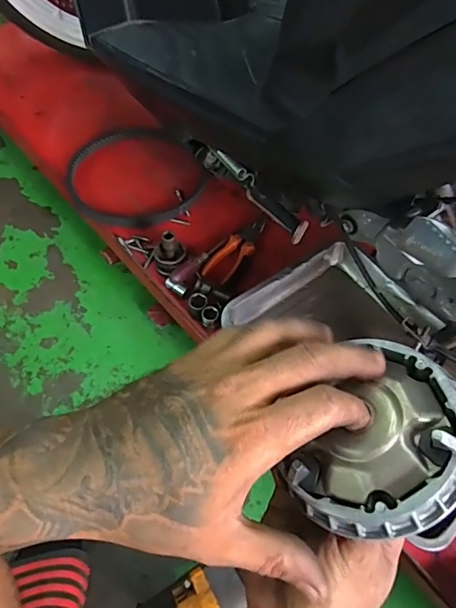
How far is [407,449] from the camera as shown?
0.769ft

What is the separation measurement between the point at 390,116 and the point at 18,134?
96.1 cm

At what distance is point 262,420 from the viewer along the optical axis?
0.21 m

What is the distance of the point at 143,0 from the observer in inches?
26.73

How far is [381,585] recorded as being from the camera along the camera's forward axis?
254mm

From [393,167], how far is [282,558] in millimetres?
266

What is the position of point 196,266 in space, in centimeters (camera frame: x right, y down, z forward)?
(-5.1, -6.1, 73.7)

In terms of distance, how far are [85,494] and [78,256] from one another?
32.47 inches

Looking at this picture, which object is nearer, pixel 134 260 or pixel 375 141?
pixel 375 141

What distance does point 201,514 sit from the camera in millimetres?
203

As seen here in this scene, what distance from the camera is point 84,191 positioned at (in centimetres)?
88.6

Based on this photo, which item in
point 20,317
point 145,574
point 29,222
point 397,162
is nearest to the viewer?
point 397,162

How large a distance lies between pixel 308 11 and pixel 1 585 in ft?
1.78

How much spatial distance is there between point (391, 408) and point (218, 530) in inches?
4.34

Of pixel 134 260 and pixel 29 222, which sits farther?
pixel 29 222

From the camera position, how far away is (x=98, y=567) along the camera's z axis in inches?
25.75

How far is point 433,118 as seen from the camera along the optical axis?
0.29 m

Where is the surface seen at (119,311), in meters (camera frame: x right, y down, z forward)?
(-0.212, 0.015, 0.887)

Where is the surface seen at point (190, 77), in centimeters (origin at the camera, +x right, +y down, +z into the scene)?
(-4.6, -27.4, 55.2)

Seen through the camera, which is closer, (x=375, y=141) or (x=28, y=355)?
(x=375, y=141)

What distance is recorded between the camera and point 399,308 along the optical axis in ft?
2.34

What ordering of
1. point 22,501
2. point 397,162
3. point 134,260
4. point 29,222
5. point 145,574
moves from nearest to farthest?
point 22,501
point 397,162
point 145,574
point 134,260
point 29,222

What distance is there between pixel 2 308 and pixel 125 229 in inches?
11.89
